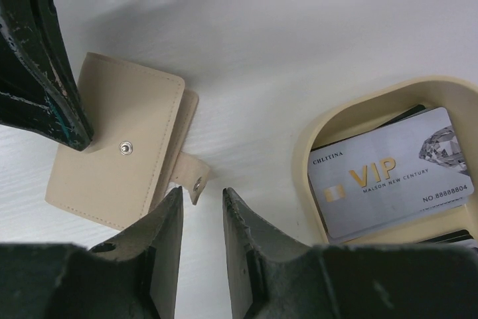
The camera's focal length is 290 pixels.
Question: What is the projected distance from the fingertips to the white-grey credit card at (x=389, y=175) along the approach direction, in cm? Leave out the unit.
Answer: 1.8

Question: Relative to my gripper, is the white-grey credit card at (x=389, y=175) on the left or the right?
Answer: right

